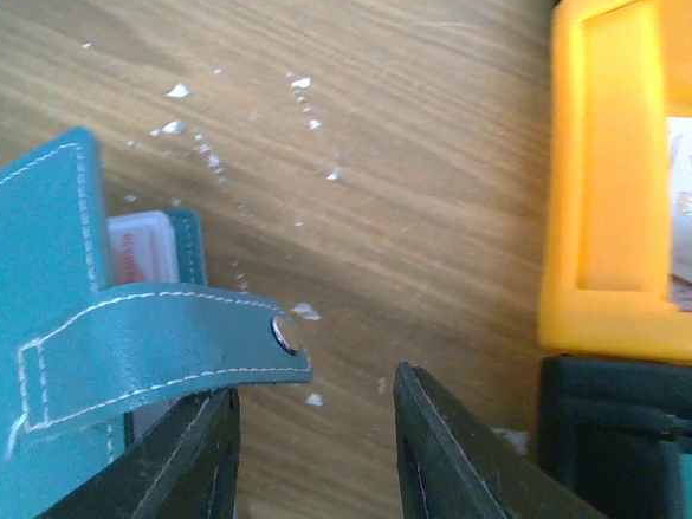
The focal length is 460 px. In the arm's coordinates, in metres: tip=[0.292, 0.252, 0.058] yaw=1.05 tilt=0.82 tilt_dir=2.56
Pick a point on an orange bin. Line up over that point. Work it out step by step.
Orange bin: pixel (622, 27)
Going straight down, the gripper lands at: (307, 400)
Offset right in the picture ≈ 0.092 m
Offset up in the picture ≈ 0.103 m
Picture right, in the arm's axes = (cos(yaw), sin(yaw)) = (cos(1.05), sin(1.05)) = (0.498, 0.867)
Picture up, in the arm's axes = (-sin(yaw), cos(yaw)) = (-0.867, 0.498)
Move = offset right × picture right + offset up × picture up = 0.092 × (0.498, 0.867) + 0.103 × (-0.867, 0.498) = (-0.043, 0.131) m
New position = tip + move = (0.292, 0.252) + (-0.043, 0.131) = (0.249, 0.383) m
Length of the move = √((-0.043)² + 0.131²) = 0.138 m
Lined up before moving (within 0.02 m)? 0.138 ≥ 0.02, so no
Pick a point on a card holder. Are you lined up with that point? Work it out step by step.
Card holder: pixel (51, 352)
Going straight down, the gripper lands at: (307, 400)
Offset right in the picture ≈ -0.049 m
Offset up in the picture ≈ 0.007 m
Picture right, in the arm's axes = (cos(yaw), sin(yaw)) = (cos(1.05), sin(1.05)) = (0.498, 0.867)
Picture up, in the arm's axes = (-sin(yaw), cos(yaw)) = (-0.867, 0.498)
Move = offset right × picture right + offset up × picture up = -0.049 × (0.498, 0.867) + 0.007 × (-0.867, 0.498) = (-0.030, -0.039) m
New position = tip + move = (0.292, 0.252) + (-0.030, -0.039) = (0.262, 0.213) m
Length of the move = √((-0.030)² + (-0.039)²) = 0.049 m
Lined up (within 0.02 m)? 0.049 ≥ 0.02, so no
